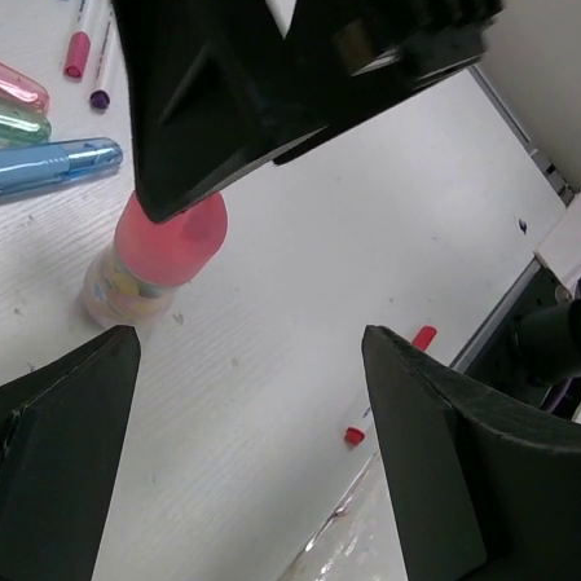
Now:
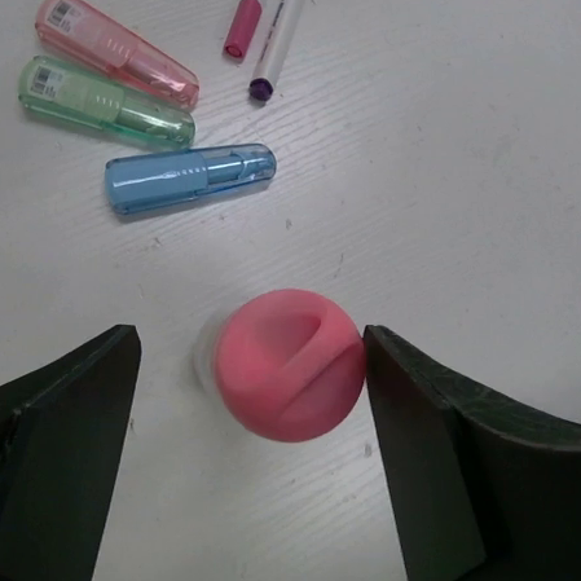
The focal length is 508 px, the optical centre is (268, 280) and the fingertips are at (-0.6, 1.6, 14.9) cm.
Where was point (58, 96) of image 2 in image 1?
out of view
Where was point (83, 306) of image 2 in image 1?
out of view
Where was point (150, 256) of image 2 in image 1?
[27, 231]
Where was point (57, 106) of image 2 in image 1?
out of view
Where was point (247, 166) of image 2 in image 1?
[100, 155]
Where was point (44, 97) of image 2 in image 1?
out of view
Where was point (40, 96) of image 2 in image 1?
out of view
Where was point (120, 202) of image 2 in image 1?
out of view
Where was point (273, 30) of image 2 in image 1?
[103, 57]
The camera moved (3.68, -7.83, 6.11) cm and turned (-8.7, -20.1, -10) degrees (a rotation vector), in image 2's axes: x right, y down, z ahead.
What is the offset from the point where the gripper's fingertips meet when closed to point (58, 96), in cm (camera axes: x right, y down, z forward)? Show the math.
In image 1: out of view, so can't triangulate
Estimated depth: about 24.0 cm
Right of the camera = (x - centre x) * depth / focal length = (58 - 268) * 24.0 / 508 = -9.9 cm
Down from the camera = (y - centre y) * depth / focal length = (96 - 280) * 24.0 / 508 = -8.7 cm
Offset = (right, down, depth) - fingertips = (-9.9, -8.7, 24.0) - (-0.6, 1.6, 14.9) = (-9.3, -10.3, 9.1) cm
Between the fingers? no
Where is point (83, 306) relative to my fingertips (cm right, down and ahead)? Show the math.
In image 1: out of view, so can't triangulate
Estimated depth: about 24.4 cm
Right of the camera = (x - centre x) * depth / focal length = (83 - 268) * 24.4 / 508 = -8.9 cm
Down from the camera = (y - centre y) * depth / focal length = (306 - 280) * 24.4 / 508 = 1.2 cm
Offset = (right, down, depth) - fingertips = (-8.9, 1.2, 24.4) - (-0.6, 1.6, 14.9) = (-8.3, -0.4, 9.5) cm
Between the fingers? no
